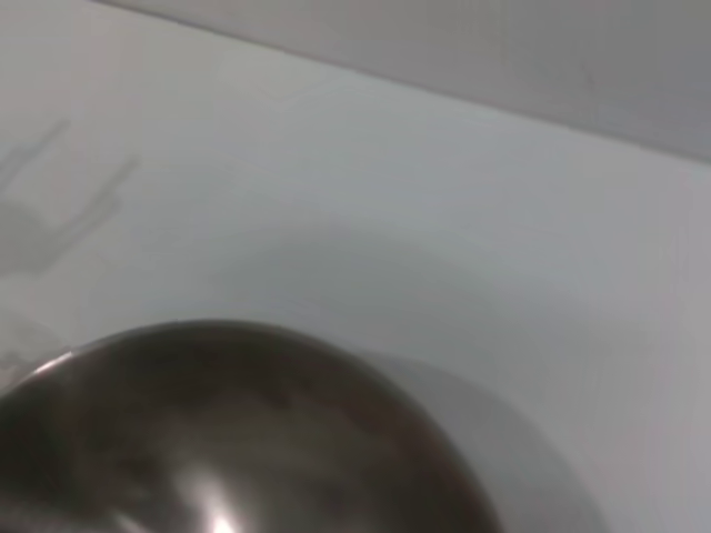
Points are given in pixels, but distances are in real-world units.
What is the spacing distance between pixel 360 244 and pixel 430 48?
0.114m

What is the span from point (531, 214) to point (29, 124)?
1.001 feet

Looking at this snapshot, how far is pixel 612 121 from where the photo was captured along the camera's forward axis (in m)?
0.344

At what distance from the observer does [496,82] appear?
1.174 ft

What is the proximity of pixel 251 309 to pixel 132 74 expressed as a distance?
0.195 metres

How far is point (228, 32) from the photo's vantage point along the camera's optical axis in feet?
1.395

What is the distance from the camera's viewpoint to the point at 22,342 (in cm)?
33.8

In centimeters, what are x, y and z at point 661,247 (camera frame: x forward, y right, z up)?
(31.3, 13.8, 1.0)

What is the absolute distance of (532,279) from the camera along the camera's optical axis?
315 mm

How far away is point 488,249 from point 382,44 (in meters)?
0.133

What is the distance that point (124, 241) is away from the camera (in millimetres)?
361

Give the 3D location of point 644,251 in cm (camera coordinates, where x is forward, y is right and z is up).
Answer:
(31.3, 13.0, 0.8)

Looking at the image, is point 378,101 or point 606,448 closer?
point 606,448

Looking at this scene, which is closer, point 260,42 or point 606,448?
point 606,448

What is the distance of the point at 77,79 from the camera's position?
0.431m

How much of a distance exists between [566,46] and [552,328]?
0.439ft

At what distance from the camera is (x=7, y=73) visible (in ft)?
1.454

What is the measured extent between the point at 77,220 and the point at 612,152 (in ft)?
0.939

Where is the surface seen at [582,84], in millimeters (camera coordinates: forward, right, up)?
(335, 109, 91)

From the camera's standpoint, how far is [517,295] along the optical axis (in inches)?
12.27

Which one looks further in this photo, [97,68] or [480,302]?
[97,68]
